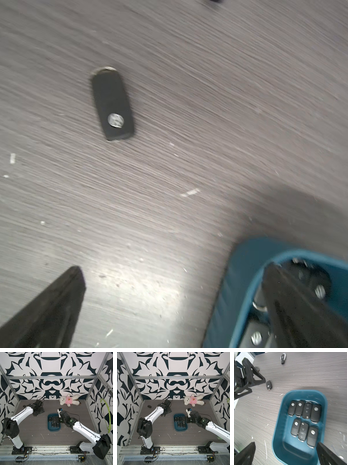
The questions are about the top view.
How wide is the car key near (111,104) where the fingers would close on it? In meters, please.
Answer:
0.035m.
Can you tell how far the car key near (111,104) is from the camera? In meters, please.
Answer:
0.191m.
